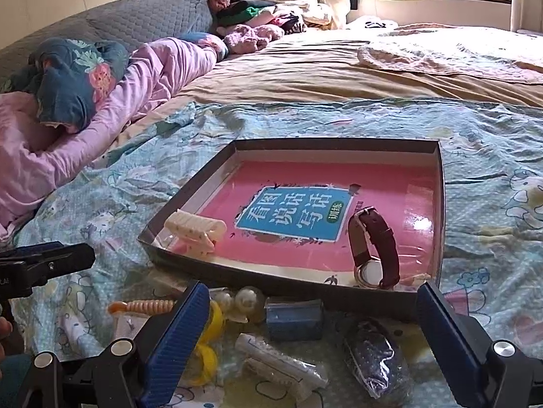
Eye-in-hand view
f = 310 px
<question>To set a cup at the far left of the pair in the image, next to which object should it go, the blue block seen at (294, 318) or the dark beaded pouch?</question>
<answer>The blue block.</answer>
<question>When the wrapped white clip seen at (280, 366) is spotted after the cream hair clip seen at (193, 233) during a straight side-to-side glance across the photo, toward which side, left or right, is the glance moving?</question>
<answer>Right.</answer>
<question>When a scanner sweeps this picture from top to bottom, does it reach the cream hair clip seen at (193, 233) earlier than the blue block seen at (294, 318)?</question>
<answer>Yes.</answer>
<question>If the blue block seen at (294, 318) and the dark beaded pouch swapped places, on which side of the dark beaded pouch would the blue block seen at (294, 318) then be in the image, left or right?</question>
<answer>Right.</answer>
<question>If the gripper traveled in a straight line from the camera to each object, which trip would be shorter, the cream hair clip seen at (193, 233) or the wrapped white clip seen at (280, 366)?</question>
<answer>The wrapped white clip.</answer>
<question>If this photo were rotated 90 degrees counterclockwise, would the wrapped white clip seen at (280, 366) be below or above the cream hair clip seen at (193, 233)?</question>
<answer>Above.</answer>
